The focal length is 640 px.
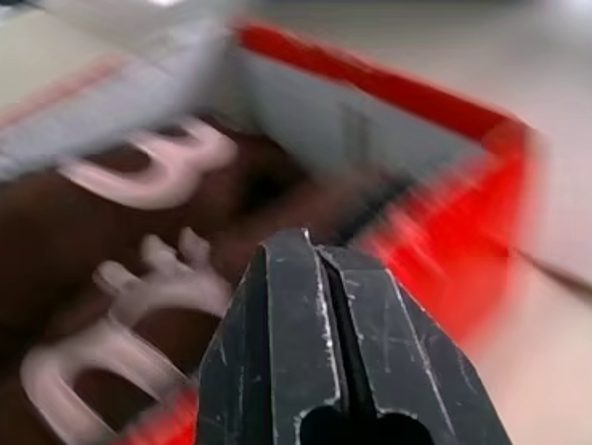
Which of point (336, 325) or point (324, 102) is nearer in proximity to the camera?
point (336, 325)

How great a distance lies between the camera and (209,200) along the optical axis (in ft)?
0.774

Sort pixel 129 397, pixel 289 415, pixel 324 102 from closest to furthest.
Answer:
pixel 289 415
pixel 129 397
pixel 324 102

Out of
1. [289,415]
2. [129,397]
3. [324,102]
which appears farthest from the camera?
[324,102]

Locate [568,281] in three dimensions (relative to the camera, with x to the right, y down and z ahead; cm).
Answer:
(9.8, 2.1, 23.1)

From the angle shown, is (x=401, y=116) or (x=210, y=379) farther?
(x=401, y=116)

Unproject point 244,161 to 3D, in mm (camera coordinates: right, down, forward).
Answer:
(-21, -24, 252)

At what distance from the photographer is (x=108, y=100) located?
0.263 meters

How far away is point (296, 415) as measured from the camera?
0.199 feet

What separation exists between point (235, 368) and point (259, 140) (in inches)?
8.07

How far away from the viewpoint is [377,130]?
23.3 cm

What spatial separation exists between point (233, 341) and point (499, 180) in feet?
0.409

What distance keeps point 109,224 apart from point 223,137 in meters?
0.062

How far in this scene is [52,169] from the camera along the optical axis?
9.17 inches

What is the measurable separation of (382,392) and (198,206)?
0.581ft

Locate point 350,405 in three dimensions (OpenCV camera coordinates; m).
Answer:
(0.006, 0.019, 0.065)

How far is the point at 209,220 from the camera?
0.766 ft

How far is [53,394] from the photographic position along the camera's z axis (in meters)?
0.175

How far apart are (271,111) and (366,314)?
0.224 m

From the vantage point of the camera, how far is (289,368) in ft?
0.214

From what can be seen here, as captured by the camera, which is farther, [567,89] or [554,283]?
[567,89]

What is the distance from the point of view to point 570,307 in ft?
0.733

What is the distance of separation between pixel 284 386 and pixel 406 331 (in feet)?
0.055
